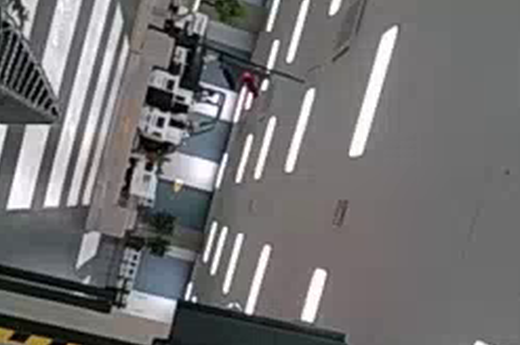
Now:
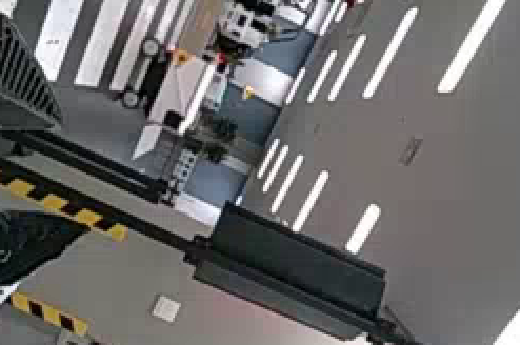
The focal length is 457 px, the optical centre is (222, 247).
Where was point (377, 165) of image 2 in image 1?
[313, 230]
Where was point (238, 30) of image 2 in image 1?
[159, 131]
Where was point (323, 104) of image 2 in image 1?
[250, 183]
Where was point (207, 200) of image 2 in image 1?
[158, 293]
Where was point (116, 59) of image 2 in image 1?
[46, 178]
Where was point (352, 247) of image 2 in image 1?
[307, 315]
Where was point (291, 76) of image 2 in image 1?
[216, 163]
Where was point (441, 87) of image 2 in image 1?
[351, 152]
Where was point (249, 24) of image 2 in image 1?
[168, 124]
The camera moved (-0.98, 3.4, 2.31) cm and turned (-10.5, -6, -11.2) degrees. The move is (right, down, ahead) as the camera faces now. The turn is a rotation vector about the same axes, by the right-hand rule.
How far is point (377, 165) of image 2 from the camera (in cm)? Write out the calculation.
Match in image 1: (313, 230)
Lens distortion: small
Without the rotation = (313, 230) rotated by (10.5, 6, 11.2) degrees = (376, 167)
Parallax in y = 167 − 165 = 2 px, too small to triangulate
Depth ≈ 457.2 cm
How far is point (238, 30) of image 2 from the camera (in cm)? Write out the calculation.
Match in image 1: (159, 131)
Lens distortion: small
Without the rotation = (159, 131) rotated by (10.5, 6, 11.2) degrees = (238, 32)
Parallax in y = 32 − 30 = 2 px, too small to triangulate
Depth ≈ 700.1 cm
